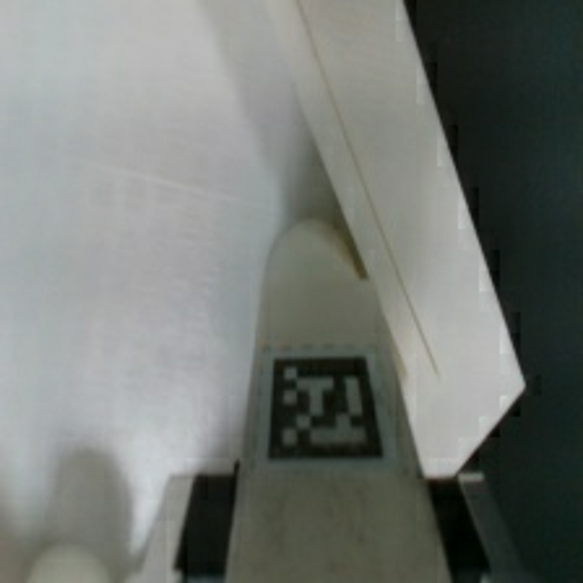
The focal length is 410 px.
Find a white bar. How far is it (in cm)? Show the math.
Pixel: (417, 222)
Edges: (356, 240), (464, 204)
Apparent size = √((464 − 356)² + (240 − 204)²) = 114 px
Physical size ≈ 3.0 cm
Distance = focal length × physical size / apparent size = 410 × 3.0 / 114 = 10.8 cm
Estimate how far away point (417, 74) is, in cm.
10.3
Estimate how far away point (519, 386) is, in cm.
12.6
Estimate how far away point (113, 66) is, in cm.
12.3
